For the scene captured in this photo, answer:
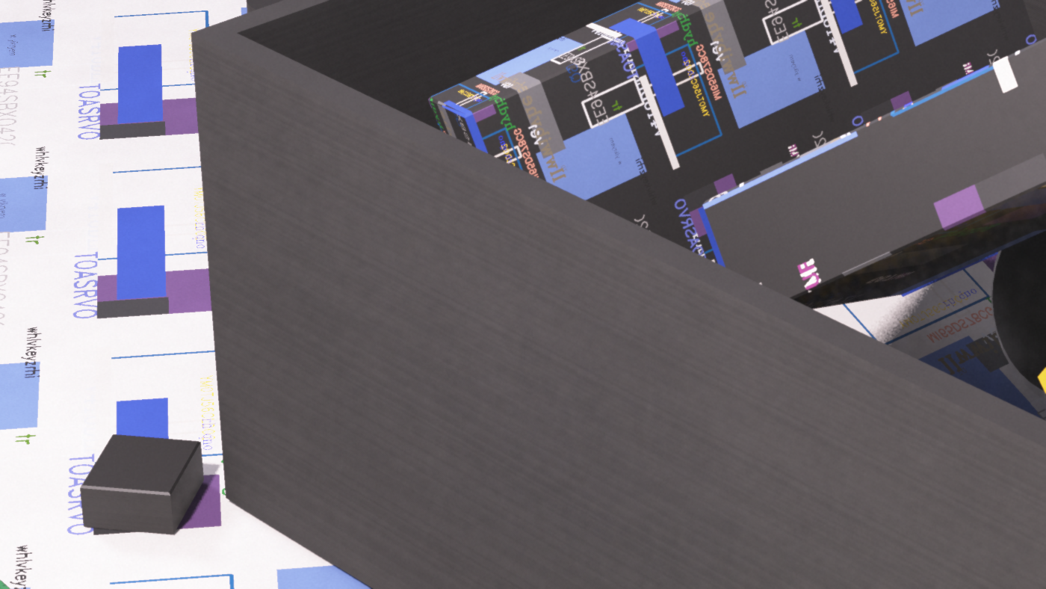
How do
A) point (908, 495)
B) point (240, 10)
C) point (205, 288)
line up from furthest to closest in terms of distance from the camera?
1. point (240, 10)
2. point (205, 288)
3. point (908, 495)

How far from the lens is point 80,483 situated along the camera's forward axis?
4.428 ft

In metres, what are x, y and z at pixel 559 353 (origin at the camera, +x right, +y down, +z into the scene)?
(0.011, 0.017, 1.157)

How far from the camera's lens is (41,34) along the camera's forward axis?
169.0 centimetres

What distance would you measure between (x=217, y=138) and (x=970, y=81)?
0.276 metres

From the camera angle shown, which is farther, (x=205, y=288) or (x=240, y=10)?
(x=240, y=10)

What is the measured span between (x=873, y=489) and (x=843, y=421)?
0.065 feet

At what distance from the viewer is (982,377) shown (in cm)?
124.0

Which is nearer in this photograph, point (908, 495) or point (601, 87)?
point (908, 495)

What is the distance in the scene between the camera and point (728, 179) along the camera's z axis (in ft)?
3.987

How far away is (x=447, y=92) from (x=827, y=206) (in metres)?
0.145

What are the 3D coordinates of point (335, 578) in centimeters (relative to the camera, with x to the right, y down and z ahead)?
(-6.1, 9.2, 129.0)

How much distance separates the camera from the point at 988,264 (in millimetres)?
1274

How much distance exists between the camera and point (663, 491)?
1139 millimetres

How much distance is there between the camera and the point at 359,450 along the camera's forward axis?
1.259 m

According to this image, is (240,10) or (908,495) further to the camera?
(240,10)

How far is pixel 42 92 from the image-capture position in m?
1.637

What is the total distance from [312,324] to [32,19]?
1.602ft

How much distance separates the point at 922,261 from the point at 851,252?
3.9cm

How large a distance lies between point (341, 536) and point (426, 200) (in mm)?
149

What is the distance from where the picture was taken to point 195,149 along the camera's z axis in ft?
5.196

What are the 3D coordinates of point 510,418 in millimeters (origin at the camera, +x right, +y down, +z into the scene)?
(-4, 37, 1187)

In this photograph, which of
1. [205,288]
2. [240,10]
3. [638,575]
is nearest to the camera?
[638,575]
